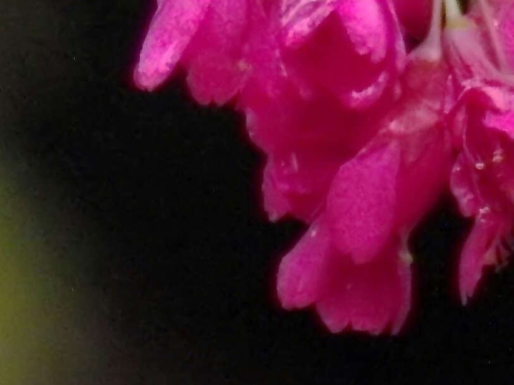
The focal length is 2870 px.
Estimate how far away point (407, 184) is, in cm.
31.2
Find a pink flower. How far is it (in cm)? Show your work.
Position in the image: (377, 213)
Opposite edges: (325, 324), (443, 61)
Span in the image = sqrt((443 - 325)^2 + (324 - 61)^2) = 288 px
True span ≈ 3.1 cm
Depth = focal length * true span / span in the image = 2870 * 3.1 / 288 = 30.9 cm
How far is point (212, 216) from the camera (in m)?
0.41
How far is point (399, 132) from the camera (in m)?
0.31
